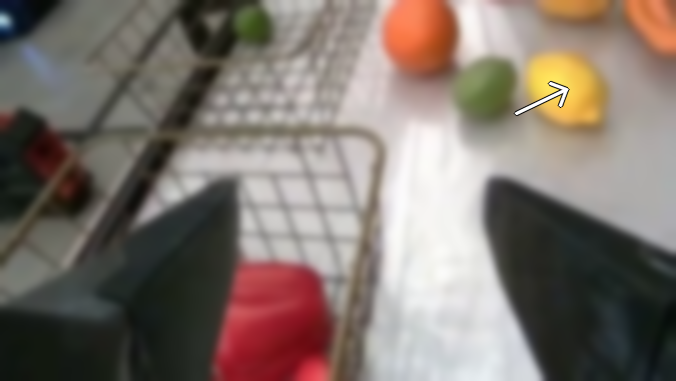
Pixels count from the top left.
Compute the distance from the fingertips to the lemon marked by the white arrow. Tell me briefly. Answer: Approximately 32.7 cm.
